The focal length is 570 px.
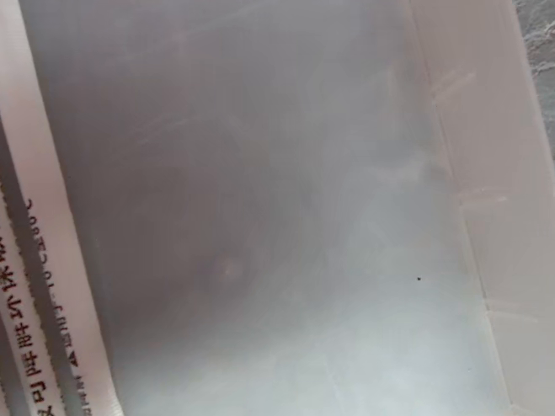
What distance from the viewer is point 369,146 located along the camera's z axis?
0.614ft

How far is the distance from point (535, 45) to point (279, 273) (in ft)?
0.407

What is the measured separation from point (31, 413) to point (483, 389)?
0.140 m

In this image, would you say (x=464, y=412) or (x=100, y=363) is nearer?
(x=100, y=363)

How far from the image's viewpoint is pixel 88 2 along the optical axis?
181 millimetres

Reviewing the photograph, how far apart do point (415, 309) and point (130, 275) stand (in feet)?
0.298

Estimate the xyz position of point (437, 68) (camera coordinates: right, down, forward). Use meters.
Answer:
(0.054, -0.043, 0.186)

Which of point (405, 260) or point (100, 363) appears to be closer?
point (100, 363)

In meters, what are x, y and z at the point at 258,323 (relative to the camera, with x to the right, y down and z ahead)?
(-0.005, 0.034, 0.177)

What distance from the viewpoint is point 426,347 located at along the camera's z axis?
0.183 metres

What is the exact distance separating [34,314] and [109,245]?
0.087 ft

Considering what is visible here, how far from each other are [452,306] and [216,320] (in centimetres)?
7.9

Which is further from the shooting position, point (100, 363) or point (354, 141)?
point (354, 141)

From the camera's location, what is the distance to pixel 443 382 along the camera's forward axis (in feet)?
0.601

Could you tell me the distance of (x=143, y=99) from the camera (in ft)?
0.590

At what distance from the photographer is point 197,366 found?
174mm

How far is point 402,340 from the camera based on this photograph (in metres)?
0.182

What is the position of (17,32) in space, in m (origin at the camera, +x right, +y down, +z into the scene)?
(-0.072, -0.046, 0.173)

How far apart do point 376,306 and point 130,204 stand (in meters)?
0.082

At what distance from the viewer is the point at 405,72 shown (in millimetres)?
192

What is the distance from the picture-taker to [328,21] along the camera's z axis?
0.189 meters
